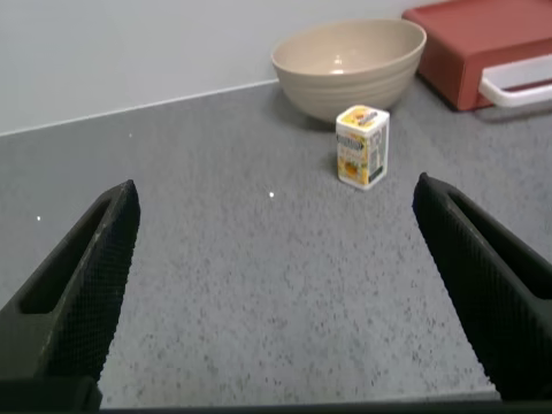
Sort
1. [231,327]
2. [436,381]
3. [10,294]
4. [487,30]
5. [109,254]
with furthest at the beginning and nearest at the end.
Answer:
[487,30], [10,294], [231,327], [436,381], [109,254]

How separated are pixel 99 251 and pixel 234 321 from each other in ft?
0.818

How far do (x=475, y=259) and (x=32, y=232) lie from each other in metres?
0.507

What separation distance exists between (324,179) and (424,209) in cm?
33.2

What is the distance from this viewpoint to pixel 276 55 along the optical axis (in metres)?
0.522

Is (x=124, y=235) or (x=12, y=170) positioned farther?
(x=12, y=170)

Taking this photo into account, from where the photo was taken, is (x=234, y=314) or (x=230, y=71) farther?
(x=230, y=71)

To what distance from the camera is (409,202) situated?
0.397 metres

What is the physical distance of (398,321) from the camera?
30.0 cm

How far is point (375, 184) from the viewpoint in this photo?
1.398ft

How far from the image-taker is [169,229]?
0.419 m

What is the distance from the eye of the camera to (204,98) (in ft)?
2.219

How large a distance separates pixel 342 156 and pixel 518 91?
0.261 meters

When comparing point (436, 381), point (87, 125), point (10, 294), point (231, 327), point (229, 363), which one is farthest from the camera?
point (87, 125)

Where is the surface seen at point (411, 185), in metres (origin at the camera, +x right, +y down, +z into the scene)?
(0.146, -0.023, 0.416)

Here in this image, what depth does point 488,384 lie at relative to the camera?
0.849 feet

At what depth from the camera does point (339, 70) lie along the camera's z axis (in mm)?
577

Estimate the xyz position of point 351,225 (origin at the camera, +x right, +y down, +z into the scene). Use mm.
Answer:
(75, 19, 383)

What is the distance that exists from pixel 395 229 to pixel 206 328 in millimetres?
202

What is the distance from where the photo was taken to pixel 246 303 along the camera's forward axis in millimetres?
330

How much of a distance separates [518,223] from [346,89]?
22.5 centimetres

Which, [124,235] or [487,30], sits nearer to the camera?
[124,235]

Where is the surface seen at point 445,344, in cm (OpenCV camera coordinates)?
(12.4, 10.1, 28.3)
